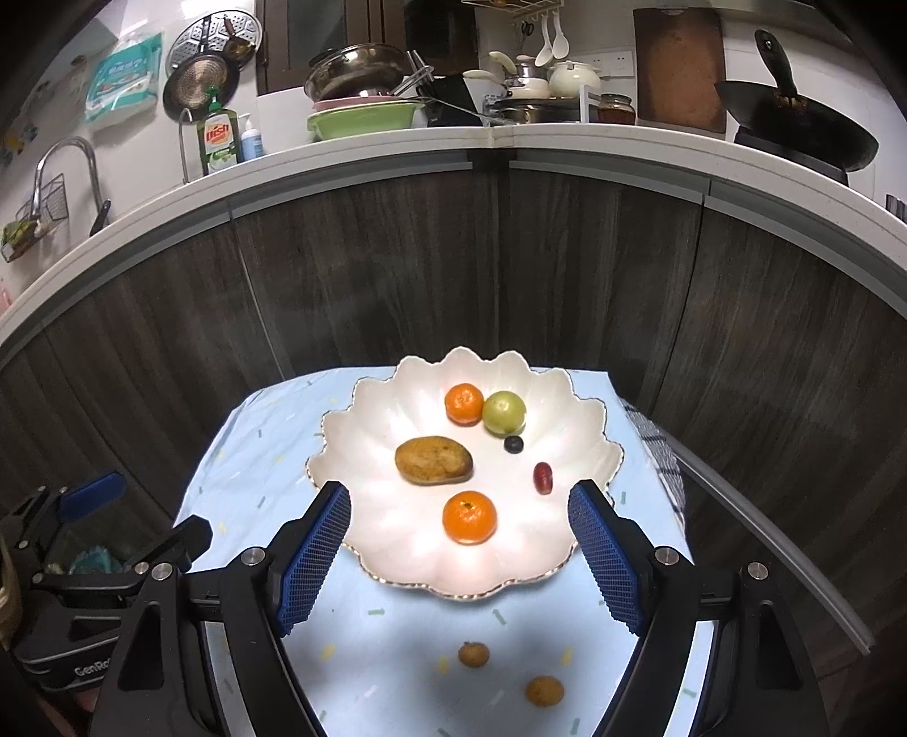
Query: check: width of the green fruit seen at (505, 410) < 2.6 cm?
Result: Nope.
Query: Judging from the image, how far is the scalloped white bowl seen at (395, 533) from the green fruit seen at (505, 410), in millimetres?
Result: Approx. 168 mm.
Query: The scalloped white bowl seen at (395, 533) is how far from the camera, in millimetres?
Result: Approx. 301 mm.
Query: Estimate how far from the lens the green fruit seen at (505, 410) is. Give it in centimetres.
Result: Approx. 36.6 cm.
